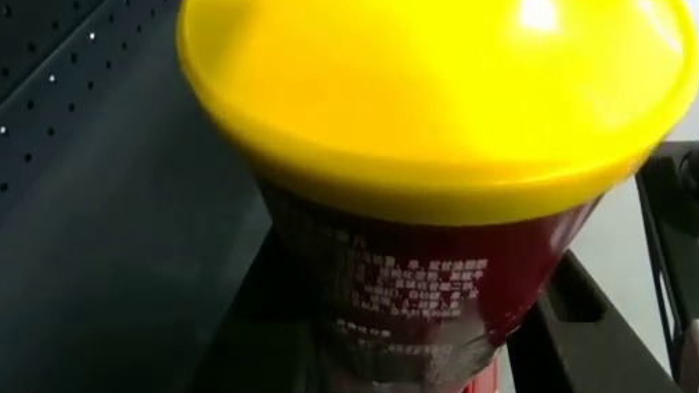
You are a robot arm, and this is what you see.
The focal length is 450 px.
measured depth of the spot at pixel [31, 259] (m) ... 0.272
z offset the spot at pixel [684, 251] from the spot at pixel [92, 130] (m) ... 0.080
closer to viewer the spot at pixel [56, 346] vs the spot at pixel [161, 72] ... spot at pixel [56, 346]
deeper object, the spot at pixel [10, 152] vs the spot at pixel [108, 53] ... spot at pixel [108, 53]
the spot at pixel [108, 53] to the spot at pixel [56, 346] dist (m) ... 0.240
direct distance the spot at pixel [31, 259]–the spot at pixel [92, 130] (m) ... 0.109
